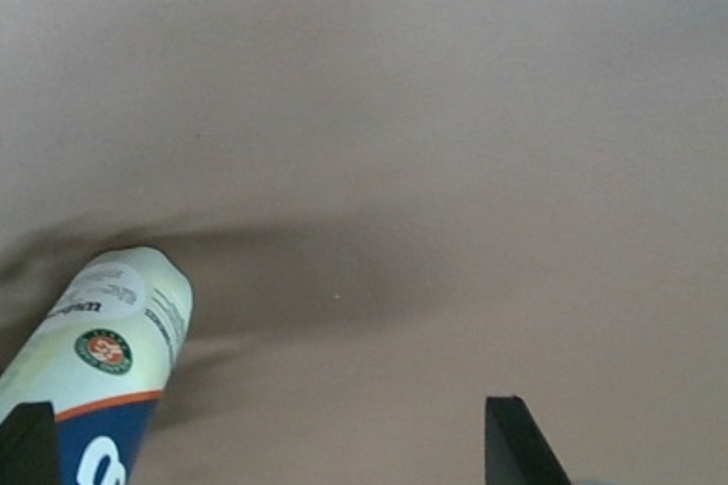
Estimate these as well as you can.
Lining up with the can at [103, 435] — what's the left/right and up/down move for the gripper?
left 0.078 m / down 0.076 m
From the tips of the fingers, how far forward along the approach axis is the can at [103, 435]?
0.129 m
